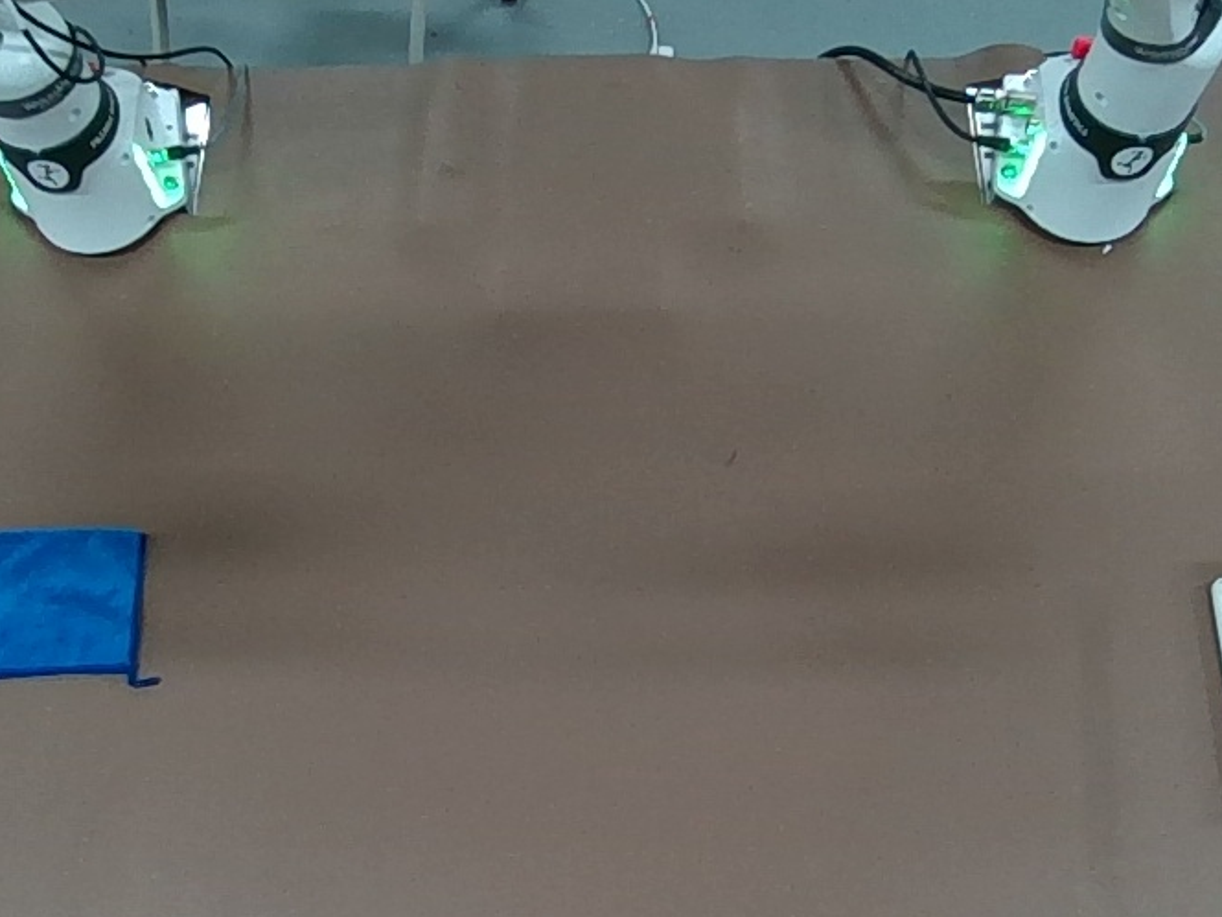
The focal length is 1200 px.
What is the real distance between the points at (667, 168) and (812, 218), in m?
0.168
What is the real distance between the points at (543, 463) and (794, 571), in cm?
27.2
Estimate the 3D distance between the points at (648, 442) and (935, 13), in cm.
179.4
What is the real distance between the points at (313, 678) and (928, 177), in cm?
85.5
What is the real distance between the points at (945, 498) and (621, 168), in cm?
51.1
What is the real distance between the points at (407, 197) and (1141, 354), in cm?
79.4
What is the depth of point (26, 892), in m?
1.067
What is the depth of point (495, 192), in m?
1.311
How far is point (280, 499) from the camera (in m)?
1.197
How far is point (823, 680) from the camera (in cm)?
112.1
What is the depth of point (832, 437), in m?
1.206
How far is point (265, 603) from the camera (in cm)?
116.0
